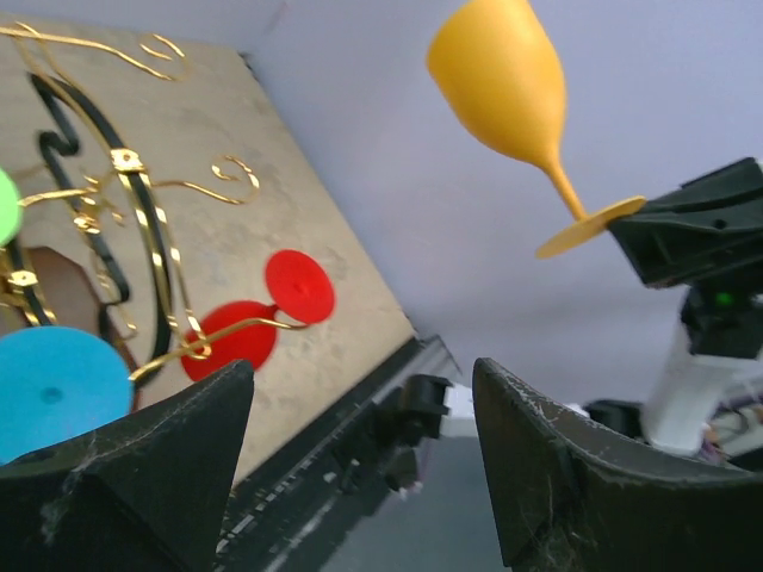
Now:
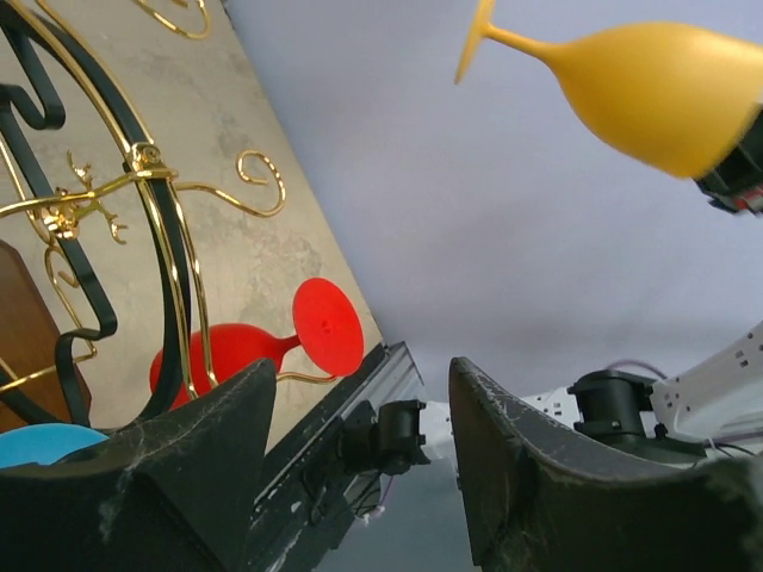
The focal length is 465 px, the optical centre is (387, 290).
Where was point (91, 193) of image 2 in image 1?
[92, 189]
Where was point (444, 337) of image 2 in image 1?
[473, 325]
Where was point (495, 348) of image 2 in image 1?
[522, 329]
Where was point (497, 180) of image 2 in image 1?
[497, 168]
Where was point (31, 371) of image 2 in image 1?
hidden
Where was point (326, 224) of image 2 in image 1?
[350, 233]
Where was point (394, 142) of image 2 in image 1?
[400, 150]
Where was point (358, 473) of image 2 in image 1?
[391, 450]
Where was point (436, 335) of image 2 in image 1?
[466, 324]
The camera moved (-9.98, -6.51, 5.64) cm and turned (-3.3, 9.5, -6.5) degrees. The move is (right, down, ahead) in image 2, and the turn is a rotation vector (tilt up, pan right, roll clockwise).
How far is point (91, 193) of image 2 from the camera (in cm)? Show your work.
In image 1: (92, 189)
Lens distortion: small
With the camera's turn undone = (92, 189) rotated by (3.3, -9.5, 6.5) degrees = (-19, 102)
Shift in x = -19 - 91 = -110 px
Pixels from centre = -19 - 387 = -406 px
Depth = (focal length * move right - pixels from centre * move ahead) / shift = (465 * (-9.98) - (-406) * 5.64) / (-110) = (-4640.7 - (-2289.84)) / (-110) = -2350.86 / (-110) = 21.4 cm
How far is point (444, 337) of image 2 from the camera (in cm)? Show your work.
In image 1: (473, 325)
Lens distortion: small
With the camera's turn undone = (473, 325) rotated by (3.3, -9.5, 6.5) degrees = (392, 303)
Shift in x = 392 - 444 = -52 px
Pixels from centre = 392 - 387 = 5 px
Depth = (focal length * move right - pixels from centre * move ahead) / shift = (465 * (-9.98) - 5 * 5.64) / (-52) = (-4640.7 - 28.2) / (-52) = -4668.9 / (-52) = 89.8 cm
